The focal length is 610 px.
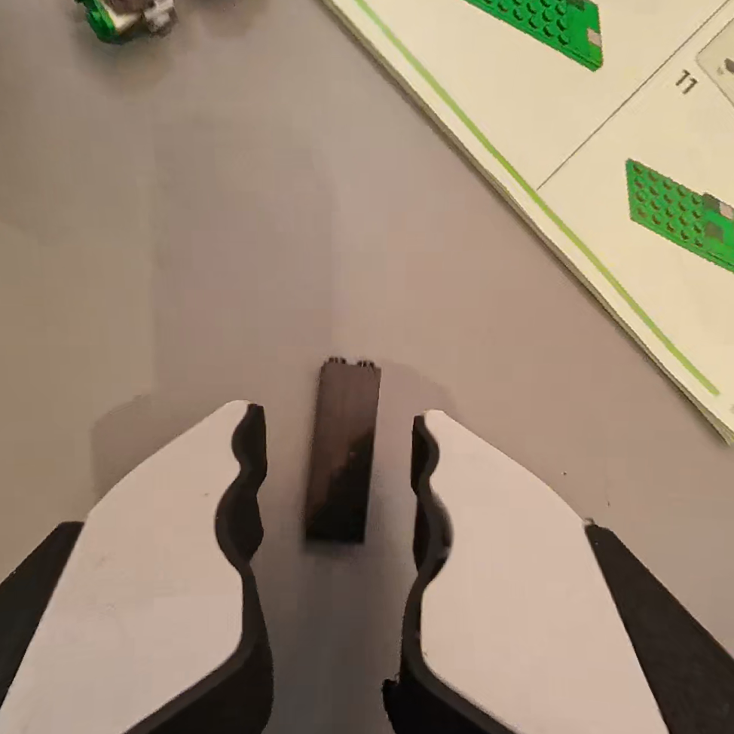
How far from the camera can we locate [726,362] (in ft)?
0.628

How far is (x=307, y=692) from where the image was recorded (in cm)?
15.7

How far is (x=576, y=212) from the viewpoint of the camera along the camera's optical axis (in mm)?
192

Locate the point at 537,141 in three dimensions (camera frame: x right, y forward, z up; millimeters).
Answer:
(49, 193, 62)

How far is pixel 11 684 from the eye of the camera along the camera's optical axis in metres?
0.061

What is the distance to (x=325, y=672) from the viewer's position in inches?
6.24

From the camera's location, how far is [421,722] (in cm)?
6.7

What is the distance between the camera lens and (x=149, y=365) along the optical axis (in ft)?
0.543

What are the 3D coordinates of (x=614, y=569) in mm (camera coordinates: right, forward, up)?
(34, 83, -29)

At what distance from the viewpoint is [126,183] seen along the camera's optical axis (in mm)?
173

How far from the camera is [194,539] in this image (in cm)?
8.4
